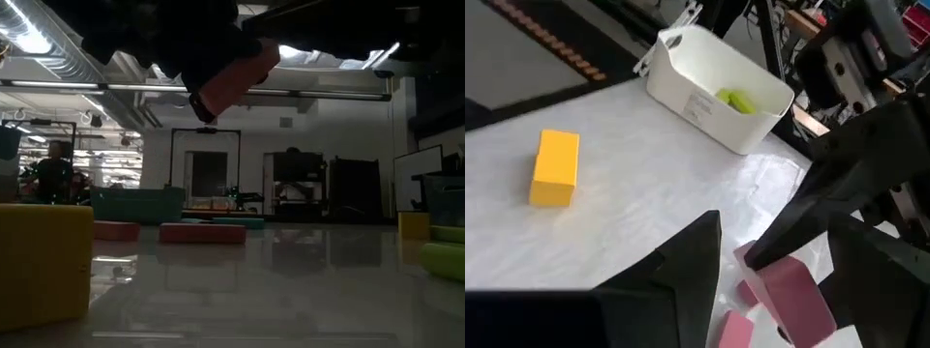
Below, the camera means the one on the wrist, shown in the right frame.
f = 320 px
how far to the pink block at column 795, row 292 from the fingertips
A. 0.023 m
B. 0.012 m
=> A
